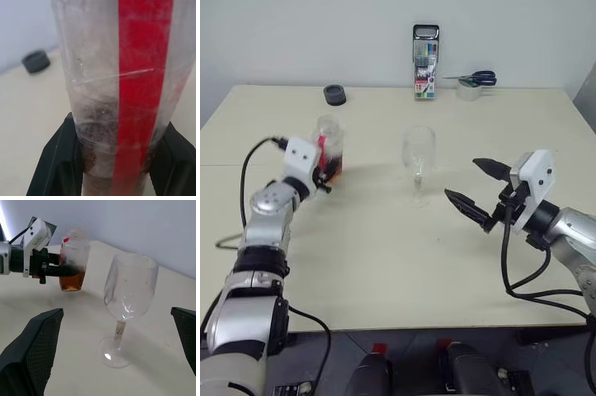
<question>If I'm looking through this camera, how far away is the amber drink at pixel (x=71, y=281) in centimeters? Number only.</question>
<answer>38.5</answer>
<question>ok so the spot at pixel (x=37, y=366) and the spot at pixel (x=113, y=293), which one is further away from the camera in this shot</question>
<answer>spot at pixel (x=113, y=293)</answer>
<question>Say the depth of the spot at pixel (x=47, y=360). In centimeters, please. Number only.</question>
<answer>7.5</answer>
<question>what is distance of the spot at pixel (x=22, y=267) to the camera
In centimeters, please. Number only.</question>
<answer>31.4</answer>
